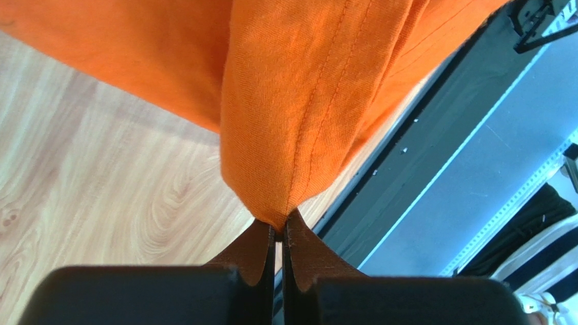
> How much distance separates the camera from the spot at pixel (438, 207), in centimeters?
The spot at pixel (438, 207) sits about 51.7 cm away.
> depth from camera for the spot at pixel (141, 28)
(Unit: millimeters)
Close to 171 mm.
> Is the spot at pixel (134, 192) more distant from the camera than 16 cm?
yes
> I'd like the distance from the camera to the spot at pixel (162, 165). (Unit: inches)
Close to 9.3 in.
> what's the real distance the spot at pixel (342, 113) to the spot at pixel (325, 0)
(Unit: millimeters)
Roughly 39 mm in a straight line.
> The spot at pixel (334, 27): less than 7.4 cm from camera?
no
